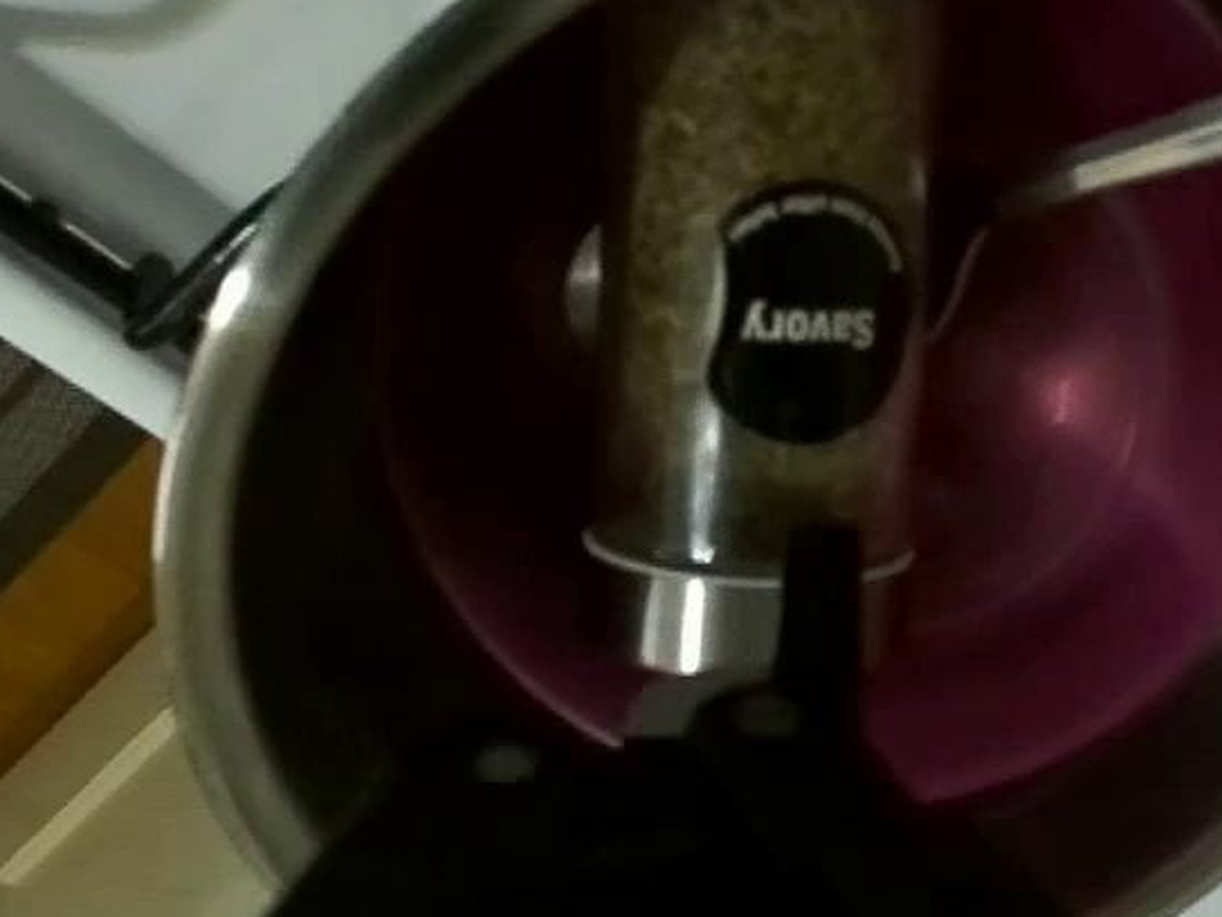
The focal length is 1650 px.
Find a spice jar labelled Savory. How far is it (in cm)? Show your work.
Location: (758, 342)
Edges: (601, 310), (918, 324)
Span in pixels = sqrt((918 - 601)^2 + (324 - 310)^2) = 317 px
True span ≈ 4.0 cm
Distance = focal length * true span / span in pixels = 1650 * 4.0 / 317 = 20.8 cm
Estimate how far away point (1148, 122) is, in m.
0.208
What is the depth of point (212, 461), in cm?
17.2
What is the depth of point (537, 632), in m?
0.210
